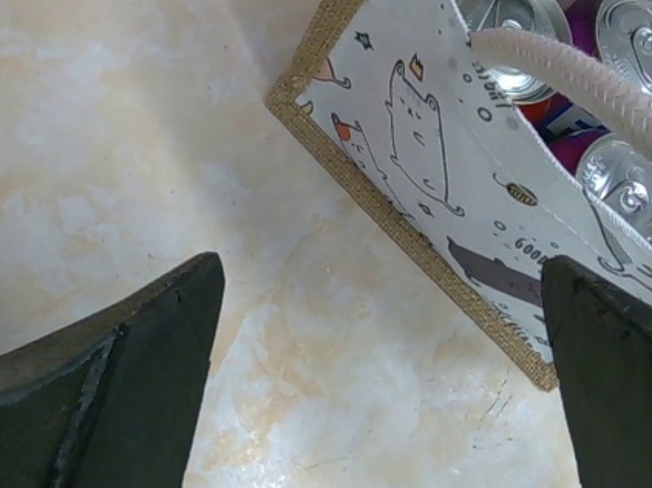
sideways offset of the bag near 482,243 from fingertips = right by 4.1 cm
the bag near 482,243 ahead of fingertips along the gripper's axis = 6.3 cm
